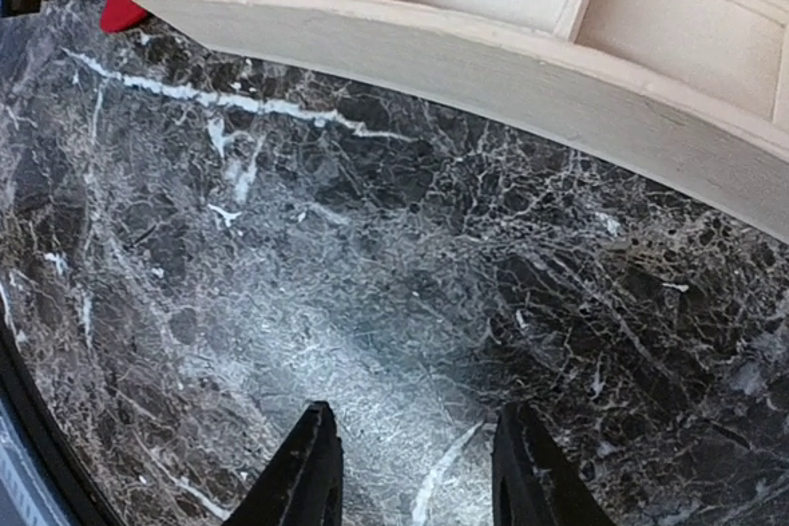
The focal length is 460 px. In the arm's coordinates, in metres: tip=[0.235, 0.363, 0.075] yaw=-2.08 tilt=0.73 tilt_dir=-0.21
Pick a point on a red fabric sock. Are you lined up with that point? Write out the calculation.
Red fabric sock: pixel (123, 14)
Going straight down, the gripper lands at: (472, 378)
Error right in the image ≈ -0.194 m
Error up in the image ≈ 0.187 m
Image right, in the arm's axes = (cos(yaw), sin(yaw)) = (cos(-2.08), sin(-2.08)) = (-0.487, -0.873)
Image up, in the arm's axes = (-sin(yaw), cos(yaw)) = (0.873, -0.487)
Move = error right × image right + error up × image up = -0.194 × (-0.487, -0.873) + 0.187 × (0.873, -0.487) = (0.258, 0.078) m
Target = tip + move = (0.235, 0.363) + (0.258, 0.078) = (0.493, 0.441) m
Distance to move = √(0.258² + 0.078²) = 0.270 m
Lined up (within 0.02 m)? 0.270 ≥ 0.02, so no
